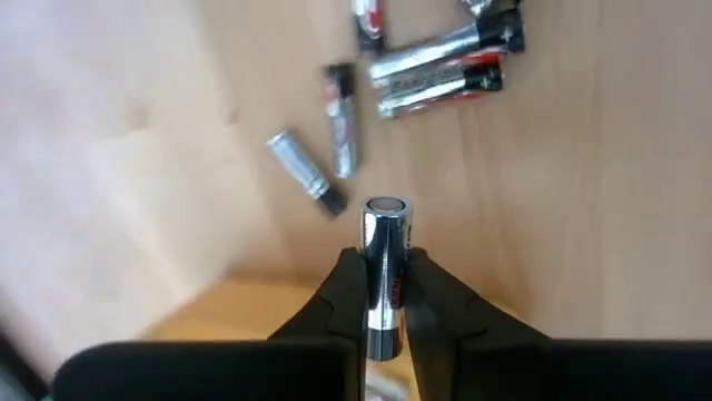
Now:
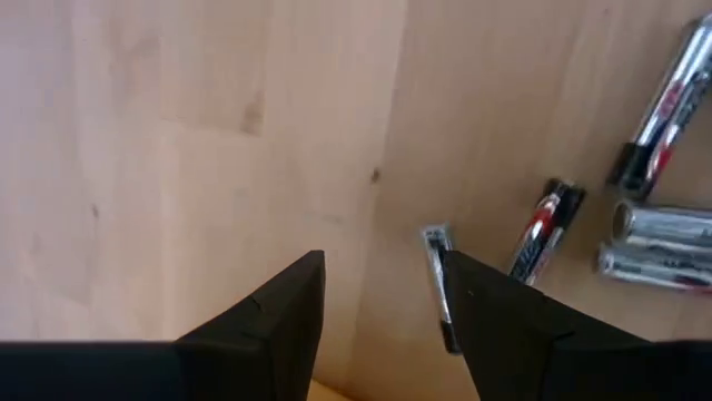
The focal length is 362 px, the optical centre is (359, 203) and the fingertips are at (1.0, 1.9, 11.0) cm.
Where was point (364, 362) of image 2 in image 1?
[300, 255]
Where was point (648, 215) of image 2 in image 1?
[381, 64]
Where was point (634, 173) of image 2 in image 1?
[365, 37]
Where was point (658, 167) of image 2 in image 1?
[376, 27]
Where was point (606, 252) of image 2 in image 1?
[379, 101]
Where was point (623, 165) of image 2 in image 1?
[360, 34]
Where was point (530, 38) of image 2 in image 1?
out of view
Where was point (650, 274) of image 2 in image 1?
[406, 105]
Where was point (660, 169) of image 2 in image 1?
[381, 26]
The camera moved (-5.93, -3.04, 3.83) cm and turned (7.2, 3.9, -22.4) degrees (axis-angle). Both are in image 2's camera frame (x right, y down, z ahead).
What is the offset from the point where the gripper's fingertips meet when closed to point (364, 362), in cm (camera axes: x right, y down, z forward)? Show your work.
Same point in image 1: (300, 255)
Lens distortion: small
Without the rotation = (300, 255) rotated by (-7.2, -3.9, 22.4) degrees = (248, 270)
Disparity in x = 248 − 364 = -116 px
Pixels from centre = 248 − 359 = -111 px
Depth = (focal length × move right − pixels from centre × move ahead) / disparity = (362 × (-5.93) − (-111) × 3.83) / (-116) = (-2146.66 − (-425.13)) / (-116) = -1721.53 / (-116) = 14.8 cm
Right of the camera = (x − centre x) × depth / focal length = (364 − 359) × 14.8 / 362 = 0.2 cm
Down from the camera = (y − centre y) × depth / focal length = (362 − 203) × 14.8 / 362 = 6.5 cm
From the fingertips = (right, down, depth) − fingertips = (0.2, 6.5, 14.8) − (1.0, 1.9, 11.0) = (-0.8, 4.6, 3.8) cm
Between the fingers? no
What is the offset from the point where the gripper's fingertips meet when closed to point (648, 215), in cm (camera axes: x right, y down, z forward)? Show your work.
Same point in image 1: (381, 64)
Lens distortion: small
Without the rotation = (381, 64) rotated by (-7.2, -3.9, 22.4) degrees = (397, 127)
Disparity in x = 397 − 648 = -251 px
Pixels from centre = 397 − 359 = 38 px
Depth = (focal length × move right − pixels from centre × move ahead) / disparity = (362 × (-5.93) − 38 × 3.83) / (-251) = (-2146.66 − 145.54) / (-251) = -2292.2 / (-251) = 9.1 cm
Right of the camera = (x − centre x) × depth / focal length = (648 − 359) × 9.1 / 362 = 7.3 cm
Down from the camera = (y − centre y) × depth / focal length = (215 − 203) × 9.1 / 362 = 0.3 cm
From the fingertips = (right, down, depth) − fingertips = (7.3, 0.3, 9.1) − (1.0, 1.9, 11.0) = (6.3, -1.6, -1.9) cm
Between the fingers? no
